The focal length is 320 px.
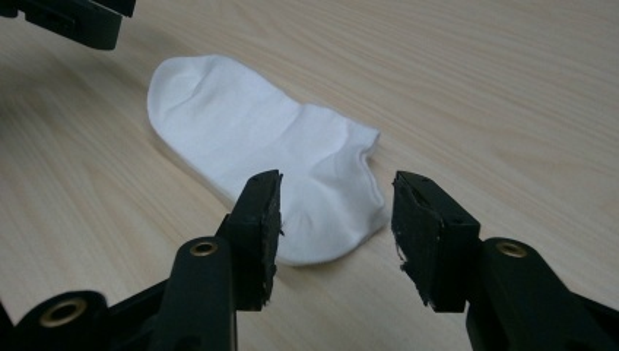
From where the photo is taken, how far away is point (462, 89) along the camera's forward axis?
229 millimetres

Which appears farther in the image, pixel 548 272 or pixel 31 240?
pixel 31 240

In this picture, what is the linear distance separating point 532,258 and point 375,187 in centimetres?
11.7

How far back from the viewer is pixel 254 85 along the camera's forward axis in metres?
0.225

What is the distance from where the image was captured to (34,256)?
0.167m

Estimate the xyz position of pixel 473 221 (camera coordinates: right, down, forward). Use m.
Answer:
(0.036, 0.010, 0.069)

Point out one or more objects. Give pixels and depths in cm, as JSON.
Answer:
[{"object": "sock", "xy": [248, 135], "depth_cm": 20.6}]

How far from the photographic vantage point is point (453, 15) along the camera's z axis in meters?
0.282

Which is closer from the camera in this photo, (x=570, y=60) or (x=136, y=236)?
(x=136, y=236)

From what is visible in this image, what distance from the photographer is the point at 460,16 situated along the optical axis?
11.07 inches

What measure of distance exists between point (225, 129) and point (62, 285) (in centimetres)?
12.1

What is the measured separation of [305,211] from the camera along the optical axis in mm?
177

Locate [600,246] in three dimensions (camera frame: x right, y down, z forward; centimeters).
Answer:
(15.0, 3.7, 16.3)

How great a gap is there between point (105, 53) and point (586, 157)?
361 millimetres

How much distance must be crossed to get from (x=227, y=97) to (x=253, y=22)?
4.05 inches

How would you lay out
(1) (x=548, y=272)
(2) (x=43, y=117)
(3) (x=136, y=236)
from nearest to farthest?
(1) (x=548, y=272) → (3) (x=136, y=236) → (2) (x=43, y=117)

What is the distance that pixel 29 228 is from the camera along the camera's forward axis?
0.177 metres

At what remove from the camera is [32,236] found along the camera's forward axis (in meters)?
0.174
